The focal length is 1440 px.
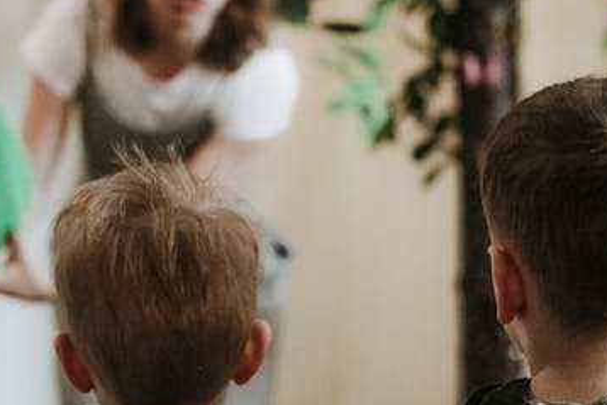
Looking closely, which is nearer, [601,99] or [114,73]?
[601,99]

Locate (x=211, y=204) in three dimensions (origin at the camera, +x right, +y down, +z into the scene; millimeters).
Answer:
(-64, 1, 997)

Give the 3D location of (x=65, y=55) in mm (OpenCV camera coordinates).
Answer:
(-313, -194, 1889)

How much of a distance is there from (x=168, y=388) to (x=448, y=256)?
176cm

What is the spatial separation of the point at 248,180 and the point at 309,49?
673 millimetres

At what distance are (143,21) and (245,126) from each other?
188 millimetres

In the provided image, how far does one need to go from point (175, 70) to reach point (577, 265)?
100 cm

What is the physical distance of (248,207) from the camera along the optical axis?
1.08m

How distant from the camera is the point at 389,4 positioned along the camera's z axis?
6.24 feet

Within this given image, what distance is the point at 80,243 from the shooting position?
983 millimetres

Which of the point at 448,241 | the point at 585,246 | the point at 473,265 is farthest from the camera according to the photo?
the point at 448,241

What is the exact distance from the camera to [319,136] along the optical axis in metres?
2.60

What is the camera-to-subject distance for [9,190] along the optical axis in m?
1.72

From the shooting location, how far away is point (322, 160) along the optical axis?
2.60 metres

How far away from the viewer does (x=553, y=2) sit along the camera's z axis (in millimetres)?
2641

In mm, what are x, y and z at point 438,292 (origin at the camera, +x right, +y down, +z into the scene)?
(249, 167, 2701)

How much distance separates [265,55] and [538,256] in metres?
0.97

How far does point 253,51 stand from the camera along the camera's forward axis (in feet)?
6.13

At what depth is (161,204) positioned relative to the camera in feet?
3.23

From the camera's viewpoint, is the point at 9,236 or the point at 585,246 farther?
the point at 9,236

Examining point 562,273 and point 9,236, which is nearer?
point 562,273

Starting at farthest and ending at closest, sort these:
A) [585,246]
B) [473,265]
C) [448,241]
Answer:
[448,241] → [473,265] → [585,246]

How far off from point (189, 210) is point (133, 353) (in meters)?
0.10
